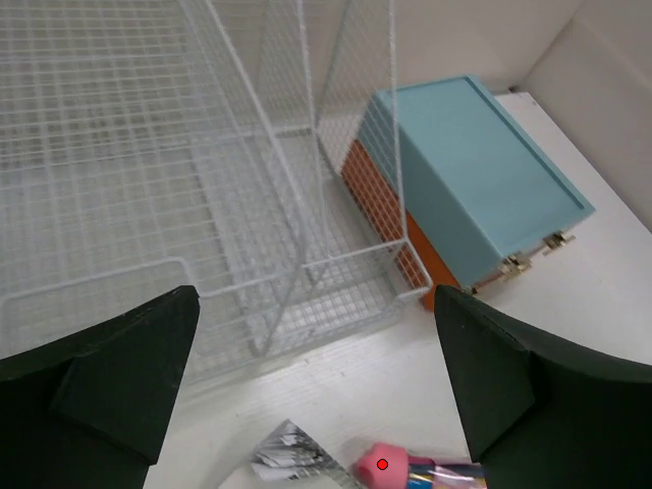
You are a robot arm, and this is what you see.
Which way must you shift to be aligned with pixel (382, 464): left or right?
Right
